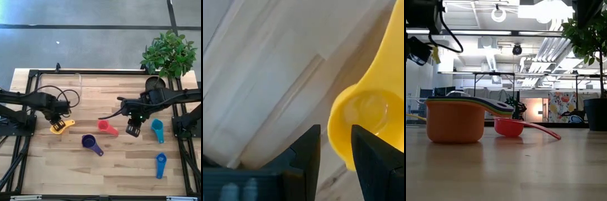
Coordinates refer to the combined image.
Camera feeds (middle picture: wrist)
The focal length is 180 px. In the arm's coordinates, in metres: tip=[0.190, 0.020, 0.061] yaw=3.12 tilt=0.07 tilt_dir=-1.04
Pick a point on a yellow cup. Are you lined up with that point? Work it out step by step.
Yellow cup: pixel (374, 121)
Where the gripper would land: (336, 110)
Offset right in the image ≈ 0.038 m
Offset up in the image ≈ -0.019 m
Image right, in the arm's axes = (cos(yaw), sin(yaw)) = (cos(3.12), sin(3.12)) = (-1.000, 0.022)
Image up, in the arm's axes = (-sin(yaw), cos(yaw)) = (-0.022, -1.000)
Move = offset right · image right + offset up · image up = 0.038 · (-1.000, 0.022) + (-0.019) · (-0.022, -1.000) = (-0.038, 0.020) m
Target = tip + move = (0.190, 0.020) + (-0.038, 0.020) = (0.152, 0.040) m
Length of the move = √((-0.038)² + 0.020²) = 0.043 m
Lined up (within 0.02 m)? 0.043 ≥ 0.02, so no
